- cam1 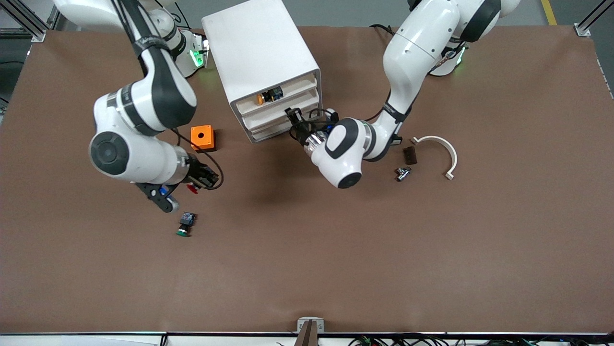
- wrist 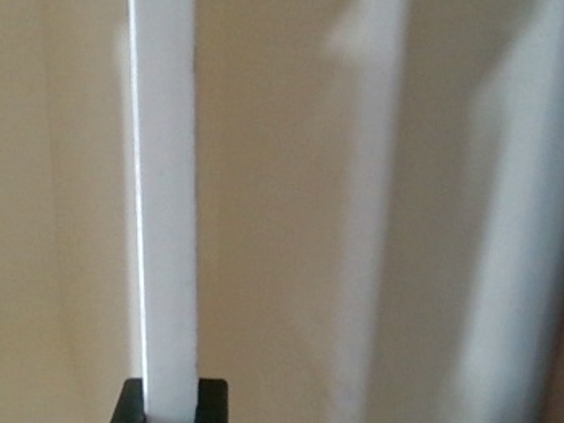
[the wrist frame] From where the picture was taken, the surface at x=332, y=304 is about 8.4 in away.
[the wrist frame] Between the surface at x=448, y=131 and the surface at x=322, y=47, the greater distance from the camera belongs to the surface at x=448, y=131.
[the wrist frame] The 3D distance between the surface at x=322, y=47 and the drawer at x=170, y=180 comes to 3.4 in.
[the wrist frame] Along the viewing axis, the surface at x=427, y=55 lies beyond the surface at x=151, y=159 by 3.5 in.
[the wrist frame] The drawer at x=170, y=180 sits 4.8 in from the camera.
